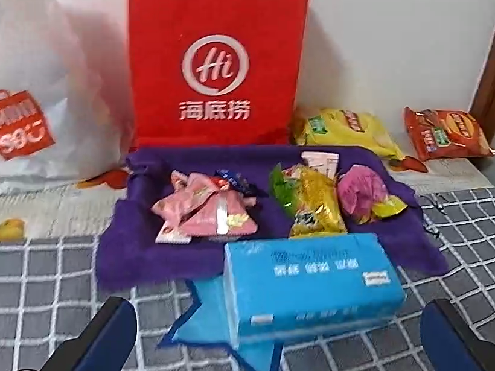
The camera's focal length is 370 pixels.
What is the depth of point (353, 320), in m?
0.324
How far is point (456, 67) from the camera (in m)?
0.665
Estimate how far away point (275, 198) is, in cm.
49.0
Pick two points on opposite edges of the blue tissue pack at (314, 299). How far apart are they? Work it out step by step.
Physical size ≈ 9.1 cm
Edge pixels: (309, 238), (318, 334)
Size in pixels = √((318 − 309)² + (334 − 238)²) = 96 px
